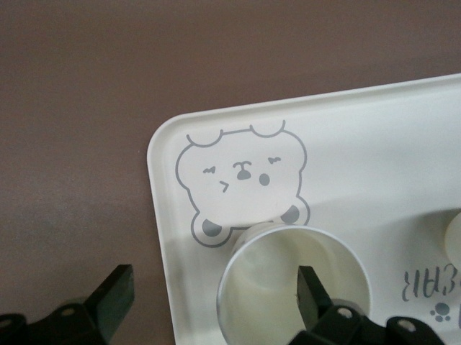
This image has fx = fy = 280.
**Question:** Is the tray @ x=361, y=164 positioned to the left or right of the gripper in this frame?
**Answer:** right

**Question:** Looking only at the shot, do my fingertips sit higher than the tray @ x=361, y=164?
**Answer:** no

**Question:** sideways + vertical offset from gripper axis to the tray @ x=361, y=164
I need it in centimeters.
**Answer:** right by 11.3, then up by 6.5

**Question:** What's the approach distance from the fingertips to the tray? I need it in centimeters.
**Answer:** 6.4

